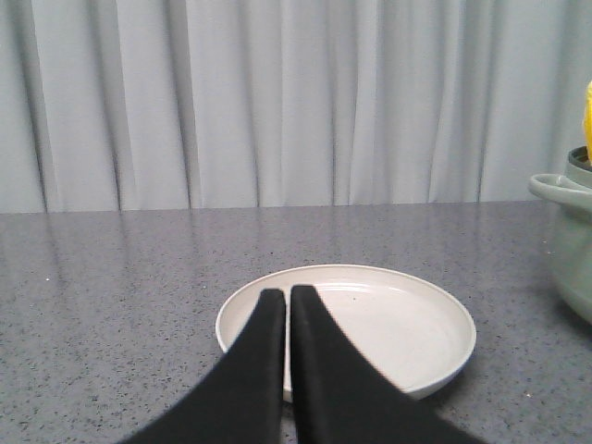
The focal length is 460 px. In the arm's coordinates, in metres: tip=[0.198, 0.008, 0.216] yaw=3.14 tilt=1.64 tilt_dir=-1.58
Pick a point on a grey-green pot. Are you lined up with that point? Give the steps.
Grey-green pot: at (568, 190)
Spot straight below the gripper: below the image
Offset right in the image ≈ 0.204 m
Offset up in the image ≈ 0.206 m
Image right, in the arm's axes = (cos(yaw), sin(yaw)) = (cos(3.14), sin(3.14)) = (-1.000, 0.002)
Image up, in the arm's axes = (-sin(yaw), cos(yaw)) = (-0.002, -1.000)
Move = offset right · image right + offset up · image up = 0.204 · (-1.000, 0.002) + 0.206 · (-0.002, -1.000) = (-0.204, -0.206) m
Target = tip + move = (0.198, 0.008) + (-0.204, -0.206) = (-0.006, -0.198) m
Length of the move = √((-0.204)² + (-0.206)²) = 0.290 m
Lined up (within 0.02 m)? 0.290 ≥ 0.02, so no
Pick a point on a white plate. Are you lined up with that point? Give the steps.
White plate: at (413, 332)
Spot straight below the gripper: below the image
Offset right in the image ≈ 0.102 m
Offset up in the image ≈ 0.211 m
Image right, in the arm's axes = (cos(yaw), sin(yaw)) = (cos(3.14), sin(3.14)) = (-1.000, 0.002)
Image up, in the arm's axes = (-sin(yaw), cos(yaw)) = (-0.002, -1.000)
Move = offset right · image right + offset up · image up = 0.102 · (-1.000, 0.002) + 0.211 · (-0.002, -1.000) = (-0.102, -0.211) m
Target = tip + move = (0.198, 0.008) + (-0.102, -0.211) = (0.096, -0.203) m
Length of the move = √((-0.102)² + (-0.211)²) = 0.234 m
Lined up (within 0.02 m)? 0.234 ≥ 0.02, so no
